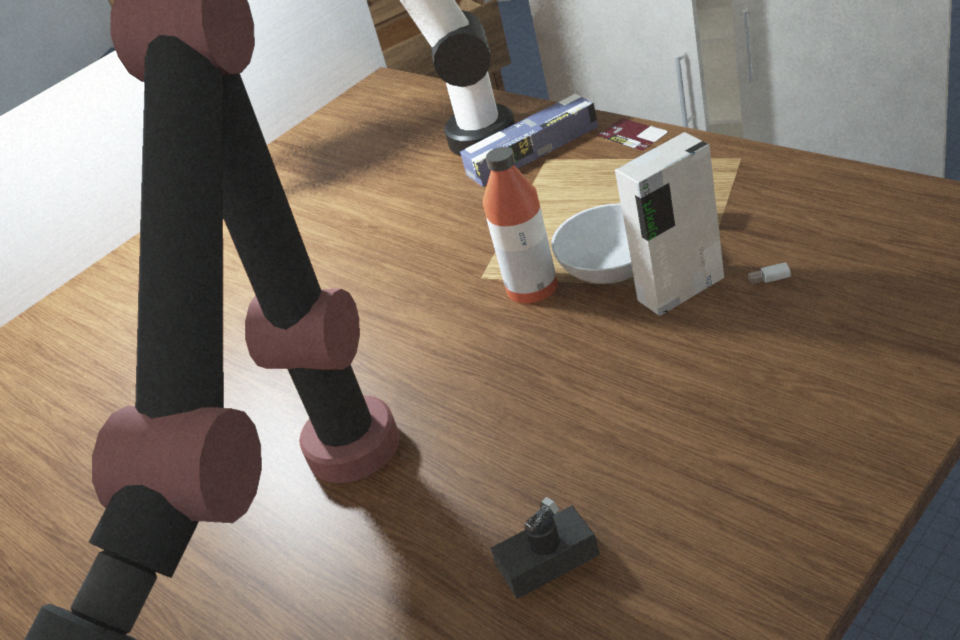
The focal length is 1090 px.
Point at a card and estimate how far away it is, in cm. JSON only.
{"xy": [632, 134], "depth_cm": 152.0}
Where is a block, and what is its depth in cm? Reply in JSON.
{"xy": [549, 567], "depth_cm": 95.2}
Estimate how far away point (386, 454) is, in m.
1.116
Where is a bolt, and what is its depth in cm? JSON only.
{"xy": [542, 514], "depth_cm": 93.7}
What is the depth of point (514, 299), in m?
1.285
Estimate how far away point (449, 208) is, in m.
1.480
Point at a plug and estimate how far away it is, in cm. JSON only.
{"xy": [770, 273], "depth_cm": 120.3}
